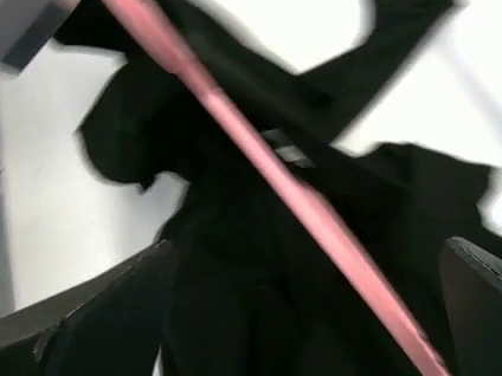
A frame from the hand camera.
Give the depth of the point at (x=245, y=343) relative to the camera. No need to be exact.

About 32cm

Relative to the TCP, is the point at (x=245, y=343) off to the right? (Y/N)

N

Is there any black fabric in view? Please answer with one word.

Yes

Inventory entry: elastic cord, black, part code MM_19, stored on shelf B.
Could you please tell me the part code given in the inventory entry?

The part code is MM_19.

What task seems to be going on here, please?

Possibly handling black fabric

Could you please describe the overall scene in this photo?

A crumpled piece of black fabric lies on a pale, whitish surface, with a long pinkish-red strip running diagonally across the view in front of it. Dark shapes that look like parts of a gripper show at the edges, and the image is somewhat blurry.

